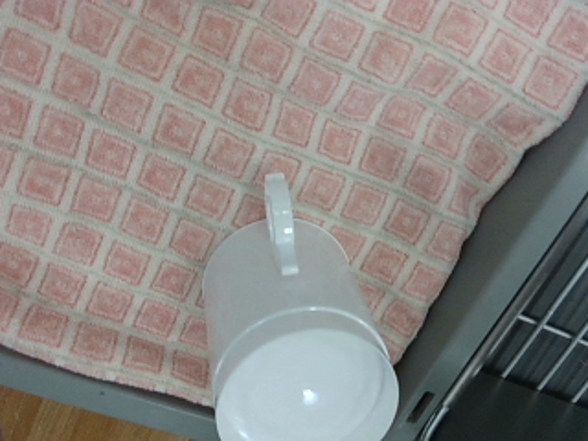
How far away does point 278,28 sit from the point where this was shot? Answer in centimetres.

Point 278,28 sits about 23.1 cm away.

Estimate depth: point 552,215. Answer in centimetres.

Estimated at 24.5 cm.

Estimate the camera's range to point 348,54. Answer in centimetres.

Estimated at 23.6 cm.

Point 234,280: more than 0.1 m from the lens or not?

Yep.

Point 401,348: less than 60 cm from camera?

Yep.

